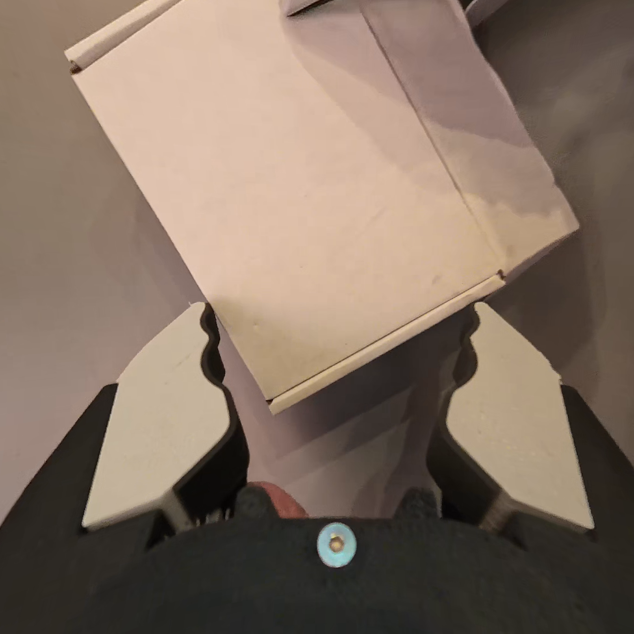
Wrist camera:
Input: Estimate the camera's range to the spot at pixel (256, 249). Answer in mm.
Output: 124
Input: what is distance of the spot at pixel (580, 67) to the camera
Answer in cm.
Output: 16.3
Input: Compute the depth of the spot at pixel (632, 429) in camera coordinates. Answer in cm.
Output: 16.4
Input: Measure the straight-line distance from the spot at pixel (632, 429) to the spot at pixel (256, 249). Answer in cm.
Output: 22.1
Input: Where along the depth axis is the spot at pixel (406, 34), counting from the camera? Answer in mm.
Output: 118
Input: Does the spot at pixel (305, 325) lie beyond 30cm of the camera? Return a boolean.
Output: False
